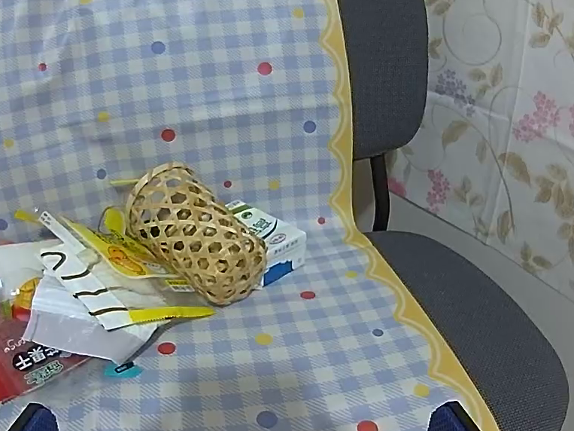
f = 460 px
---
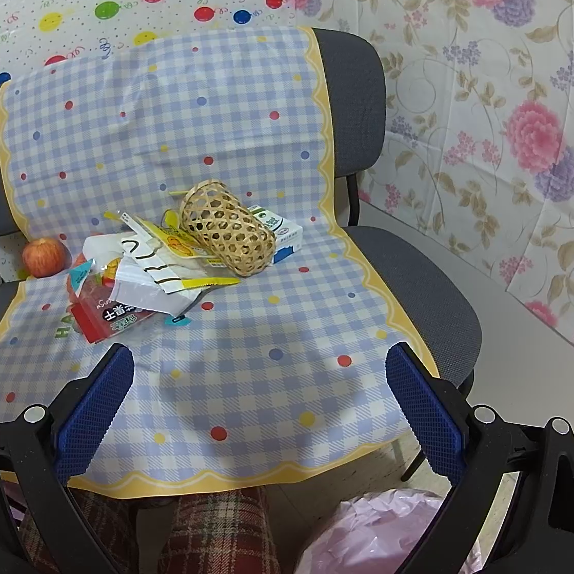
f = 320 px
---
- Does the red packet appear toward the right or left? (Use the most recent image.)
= left
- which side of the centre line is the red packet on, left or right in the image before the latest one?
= left
